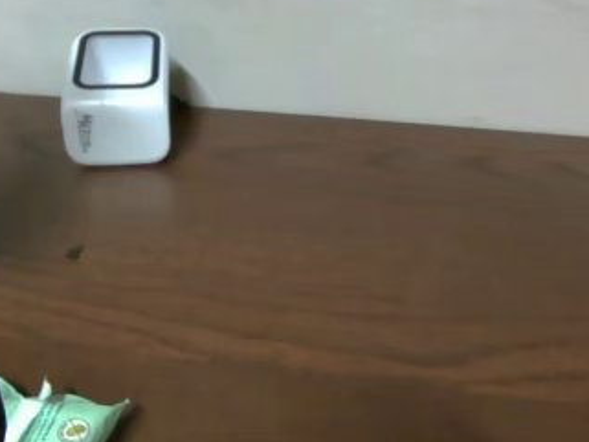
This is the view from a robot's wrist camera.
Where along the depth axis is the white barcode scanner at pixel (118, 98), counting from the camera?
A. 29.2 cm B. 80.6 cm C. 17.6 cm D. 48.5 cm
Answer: D. 48.5 cm
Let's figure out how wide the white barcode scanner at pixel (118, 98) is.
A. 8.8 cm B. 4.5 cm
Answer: A. 8.8 cm
